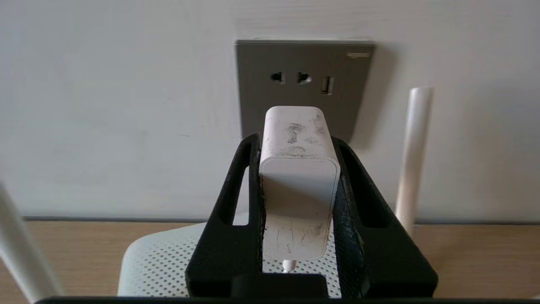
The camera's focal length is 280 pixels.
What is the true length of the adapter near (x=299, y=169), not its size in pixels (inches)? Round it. 3 inches
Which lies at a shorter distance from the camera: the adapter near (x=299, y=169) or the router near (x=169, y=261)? the adapter
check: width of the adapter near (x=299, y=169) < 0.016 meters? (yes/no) no
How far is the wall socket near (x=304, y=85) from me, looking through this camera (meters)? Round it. 0.19 meters
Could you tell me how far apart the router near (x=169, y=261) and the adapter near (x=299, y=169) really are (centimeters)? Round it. 20 centimeters
